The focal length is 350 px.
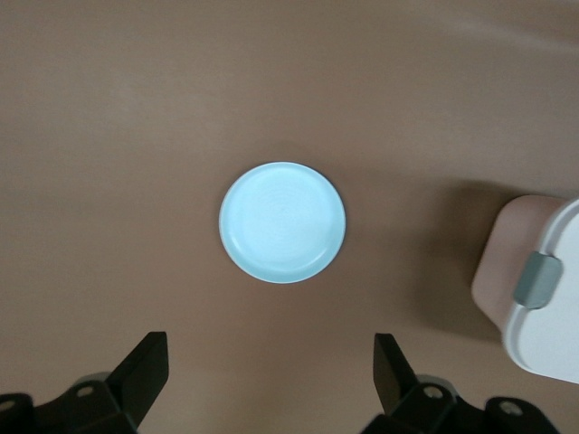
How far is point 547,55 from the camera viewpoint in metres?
0.50

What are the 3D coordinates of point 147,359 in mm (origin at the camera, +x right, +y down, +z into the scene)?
(-54, 52, 130)

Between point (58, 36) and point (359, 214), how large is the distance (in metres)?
0.49

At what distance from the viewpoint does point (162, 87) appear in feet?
1.62

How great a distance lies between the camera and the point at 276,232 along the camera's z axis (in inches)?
21.22

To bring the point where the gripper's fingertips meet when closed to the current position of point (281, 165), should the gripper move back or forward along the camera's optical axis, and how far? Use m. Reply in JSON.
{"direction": "forward", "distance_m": 0.342}

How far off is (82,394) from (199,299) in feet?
1.57

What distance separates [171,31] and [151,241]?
0.31 m

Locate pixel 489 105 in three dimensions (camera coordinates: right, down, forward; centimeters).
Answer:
(29.0, -17.0, 51.0)

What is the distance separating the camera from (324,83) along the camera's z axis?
0.50 m

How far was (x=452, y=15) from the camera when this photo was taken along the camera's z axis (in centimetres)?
48.3

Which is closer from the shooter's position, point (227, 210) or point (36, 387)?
point (227, 210)

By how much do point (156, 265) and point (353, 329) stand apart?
33.8cm

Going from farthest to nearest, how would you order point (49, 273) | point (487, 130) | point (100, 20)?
1. point (49, 273)
2. point (487, 130)
3. point (100, 20)

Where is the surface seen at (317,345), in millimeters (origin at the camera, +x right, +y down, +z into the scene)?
(43, 211, 591)

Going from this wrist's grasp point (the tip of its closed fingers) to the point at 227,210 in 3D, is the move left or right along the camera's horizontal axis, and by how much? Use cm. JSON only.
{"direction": "left", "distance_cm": 8.6}

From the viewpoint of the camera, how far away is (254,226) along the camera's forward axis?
21.07 inches

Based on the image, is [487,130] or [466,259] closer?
[487,130]

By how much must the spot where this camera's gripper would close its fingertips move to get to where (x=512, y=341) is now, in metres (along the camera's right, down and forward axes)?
(0.282, 0.086, 0.264)

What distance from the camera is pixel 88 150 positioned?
512 mm

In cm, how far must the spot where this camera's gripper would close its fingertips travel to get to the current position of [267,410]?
53.0

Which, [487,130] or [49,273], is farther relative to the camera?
[49,273]

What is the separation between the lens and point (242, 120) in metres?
0.51

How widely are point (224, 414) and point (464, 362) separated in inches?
16.95

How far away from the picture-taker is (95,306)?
1.859 ft

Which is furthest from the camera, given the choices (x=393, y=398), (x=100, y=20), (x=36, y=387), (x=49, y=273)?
(x=36, y=387)

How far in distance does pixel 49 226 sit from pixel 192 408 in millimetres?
386
